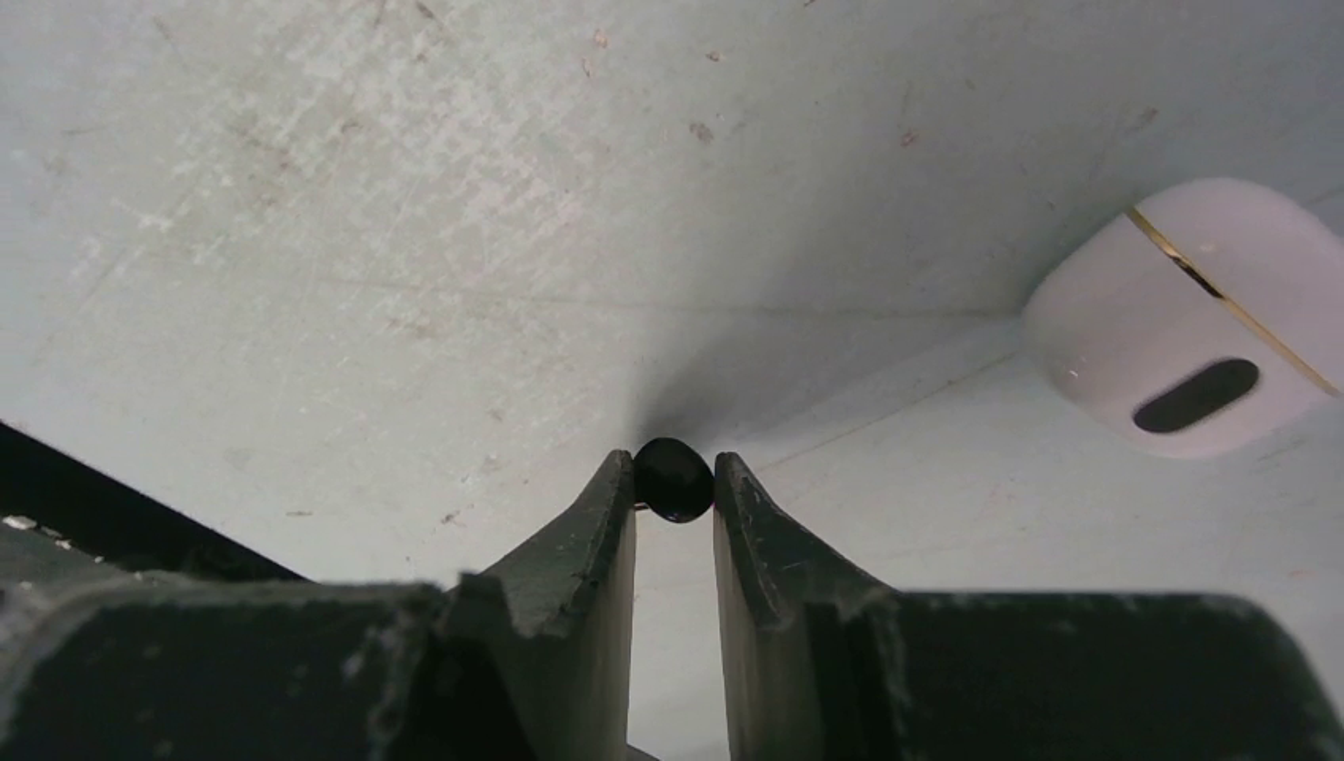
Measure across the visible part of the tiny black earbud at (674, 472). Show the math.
Physical size ~ 1.8 cm
Edges: (674, 439), (674, 522)
Size in pixels = 522 - 439 = 83 px
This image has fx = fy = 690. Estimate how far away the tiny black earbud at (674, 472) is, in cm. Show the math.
Depth = focal length * physical size / size in pixels = 690 * 1.8 / 83 = 15.0 cm
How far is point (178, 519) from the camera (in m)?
0.18
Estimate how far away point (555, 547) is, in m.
0.09
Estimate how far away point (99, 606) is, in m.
0.04
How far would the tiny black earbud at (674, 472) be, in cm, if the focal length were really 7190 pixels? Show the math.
Depth = focal length * physical size / size in pixels = 7190 * 1.8 / 83 = 155.9 cm
